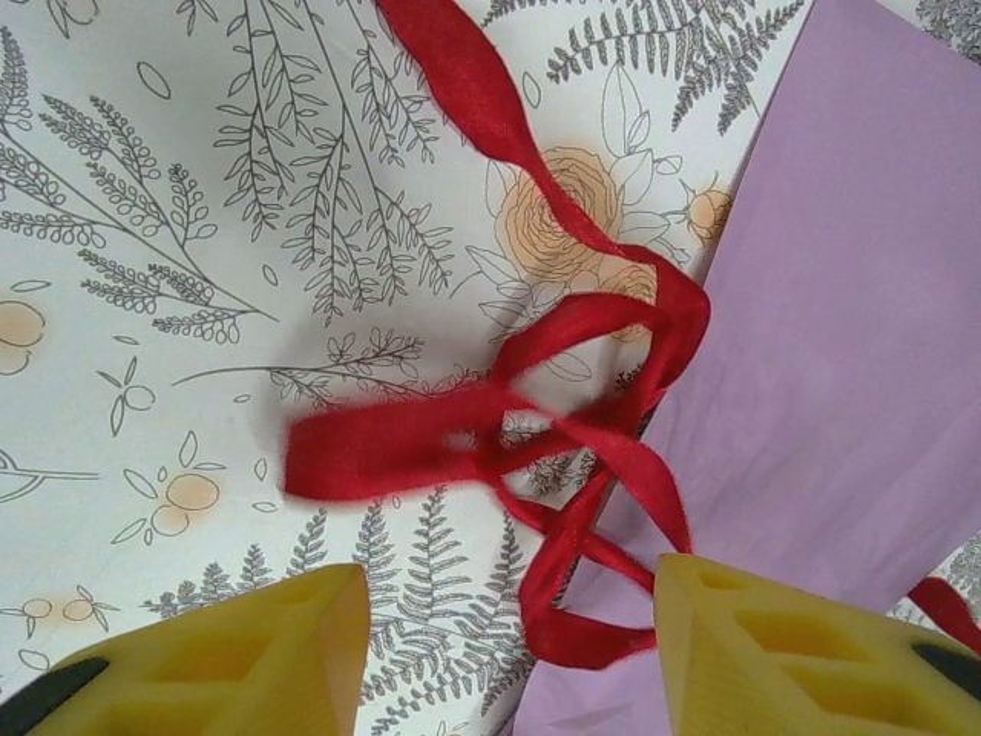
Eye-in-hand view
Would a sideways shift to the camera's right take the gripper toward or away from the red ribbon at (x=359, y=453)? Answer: away from
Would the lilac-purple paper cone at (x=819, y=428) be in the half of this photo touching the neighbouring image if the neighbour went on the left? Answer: no
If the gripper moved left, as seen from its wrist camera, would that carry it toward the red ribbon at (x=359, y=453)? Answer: yes
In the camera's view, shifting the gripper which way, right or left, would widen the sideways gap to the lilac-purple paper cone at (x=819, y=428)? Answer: left
